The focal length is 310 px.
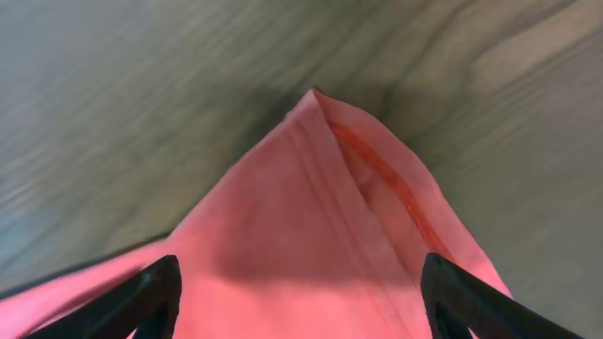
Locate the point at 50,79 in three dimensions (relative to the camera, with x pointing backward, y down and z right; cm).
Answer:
(-19.1, -5.6, -15.7)

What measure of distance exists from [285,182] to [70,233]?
0.126 meters

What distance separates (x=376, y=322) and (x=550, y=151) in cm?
10.6

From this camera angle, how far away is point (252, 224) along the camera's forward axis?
0.149 meters

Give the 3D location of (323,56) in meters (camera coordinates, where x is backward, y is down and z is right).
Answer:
(-0.159, -0.058, 0.013)

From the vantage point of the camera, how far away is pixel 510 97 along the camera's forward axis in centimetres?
13.8

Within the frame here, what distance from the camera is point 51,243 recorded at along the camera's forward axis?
0.558 ft

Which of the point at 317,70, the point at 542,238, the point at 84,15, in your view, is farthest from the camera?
the point at 84,15

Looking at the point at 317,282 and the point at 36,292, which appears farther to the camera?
the point at 36,292

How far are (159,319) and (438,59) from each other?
0.155 meters

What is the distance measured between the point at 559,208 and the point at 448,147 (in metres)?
0.050

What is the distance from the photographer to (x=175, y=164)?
164 mm

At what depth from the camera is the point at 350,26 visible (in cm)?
15.9

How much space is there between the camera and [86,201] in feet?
0.560

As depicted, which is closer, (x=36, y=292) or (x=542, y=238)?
(x=542, y=238)

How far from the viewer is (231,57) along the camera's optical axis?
0.169 m

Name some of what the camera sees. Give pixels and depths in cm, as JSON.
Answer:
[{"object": "shirt", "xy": [311, 217], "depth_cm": 14.5}]

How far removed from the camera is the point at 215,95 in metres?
0.167
